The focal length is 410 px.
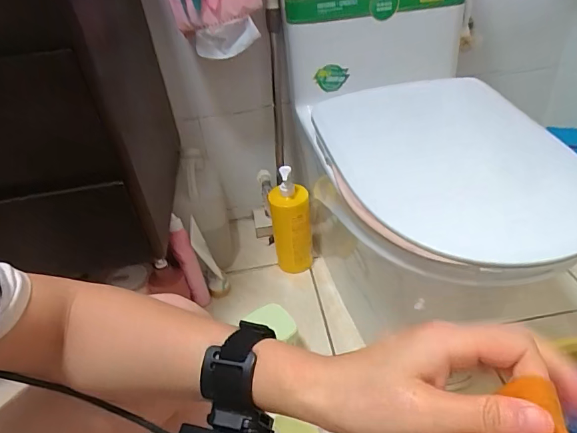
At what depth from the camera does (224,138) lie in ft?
3.72

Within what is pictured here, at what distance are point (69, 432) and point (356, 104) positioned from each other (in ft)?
2.31

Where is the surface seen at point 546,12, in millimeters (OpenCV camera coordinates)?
(658, -520, 1051)

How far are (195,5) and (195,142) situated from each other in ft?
1.24

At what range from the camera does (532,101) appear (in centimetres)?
117.5

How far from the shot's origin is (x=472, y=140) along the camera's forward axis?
81.0 cm

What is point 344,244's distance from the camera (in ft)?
3.81

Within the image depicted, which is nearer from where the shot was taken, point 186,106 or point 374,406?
point 374,406

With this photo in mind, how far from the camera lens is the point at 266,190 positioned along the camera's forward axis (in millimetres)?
1073

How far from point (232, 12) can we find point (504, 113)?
56.3 centimetres

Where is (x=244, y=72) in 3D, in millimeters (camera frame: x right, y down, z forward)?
(-102, -331, 944)

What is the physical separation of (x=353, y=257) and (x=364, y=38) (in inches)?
21.84

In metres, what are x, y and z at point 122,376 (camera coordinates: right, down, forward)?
(-0.116, 0.112, 0.288)

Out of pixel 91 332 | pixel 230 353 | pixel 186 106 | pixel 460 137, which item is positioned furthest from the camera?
pixel 186 106

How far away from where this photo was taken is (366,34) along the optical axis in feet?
2.91

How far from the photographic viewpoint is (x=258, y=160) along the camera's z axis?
118.0 cm

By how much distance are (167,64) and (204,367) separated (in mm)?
888

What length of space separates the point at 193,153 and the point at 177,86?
0.563 ft

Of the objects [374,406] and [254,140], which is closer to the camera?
[374,406]

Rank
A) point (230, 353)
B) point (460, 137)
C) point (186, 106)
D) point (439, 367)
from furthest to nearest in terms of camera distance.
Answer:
1. point (186, 106)
2. point (460, 137)
3. point (230, 353)
4. point (439, 367)

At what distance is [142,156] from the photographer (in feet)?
2.79

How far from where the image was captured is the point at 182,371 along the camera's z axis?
278 mm

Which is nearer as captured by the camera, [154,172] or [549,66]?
[154,172]
